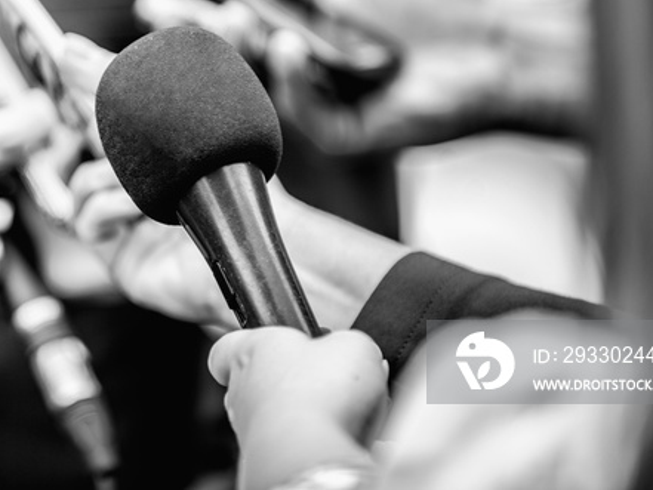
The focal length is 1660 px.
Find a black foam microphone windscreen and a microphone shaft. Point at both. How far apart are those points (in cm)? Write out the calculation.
Black foam microphone windscreen: pixel (182, 116), depth: about 59.8 cm
Microphone shaft: pixel (246, 247), depth: about 59.0 cm
Difference in the image plane: about 5.2 cm
Depth difference = 59.8 - 59.0 = 0.8 cm
Distance = sqrt(difference in the image plane^2 + depth difference^2) = sqrt(5.2^2 + 0.8^2) = 5.3 cm
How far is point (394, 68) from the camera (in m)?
1.056
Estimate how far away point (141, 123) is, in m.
0.604
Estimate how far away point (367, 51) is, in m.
1.054
